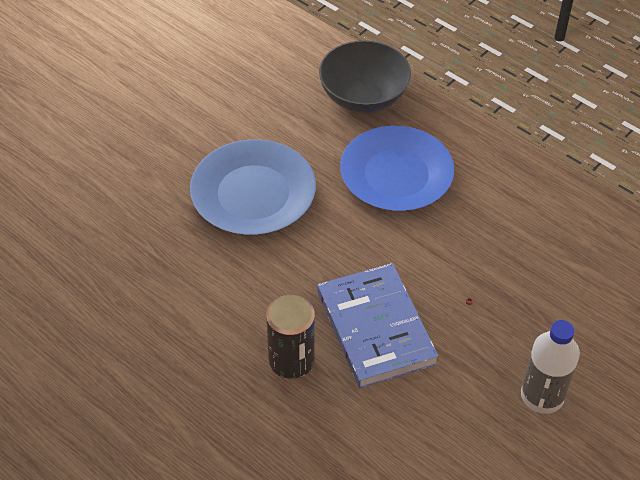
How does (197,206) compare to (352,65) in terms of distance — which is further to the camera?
(352,65)

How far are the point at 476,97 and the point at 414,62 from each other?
0.205 metres

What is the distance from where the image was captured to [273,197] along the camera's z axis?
1828 mm

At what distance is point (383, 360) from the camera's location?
1617mm

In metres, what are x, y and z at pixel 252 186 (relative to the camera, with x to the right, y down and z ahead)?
(-0.109, -0.087, 1.842)

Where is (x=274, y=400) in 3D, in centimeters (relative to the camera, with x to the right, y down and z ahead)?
(-6.4, 22.6, 160.1)

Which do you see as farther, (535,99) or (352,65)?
(535,99)

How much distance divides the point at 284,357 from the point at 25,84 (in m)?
0.762

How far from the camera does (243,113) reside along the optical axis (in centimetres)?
195.0

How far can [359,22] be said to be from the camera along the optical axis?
124.71 inches

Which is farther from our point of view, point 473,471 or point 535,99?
point 535,99

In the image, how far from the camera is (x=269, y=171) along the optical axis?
1862 mm

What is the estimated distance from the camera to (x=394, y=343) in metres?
1.635

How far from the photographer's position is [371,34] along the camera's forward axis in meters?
3.137

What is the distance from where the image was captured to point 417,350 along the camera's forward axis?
1.627 metres

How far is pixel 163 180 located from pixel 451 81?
53.38 inches

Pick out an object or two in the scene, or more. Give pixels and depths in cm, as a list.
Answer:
- can [291,336]: 153.2 cm
- bottle [550,368]: 150.1 cm

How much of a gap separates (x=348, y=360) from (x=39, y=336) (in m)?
0.455
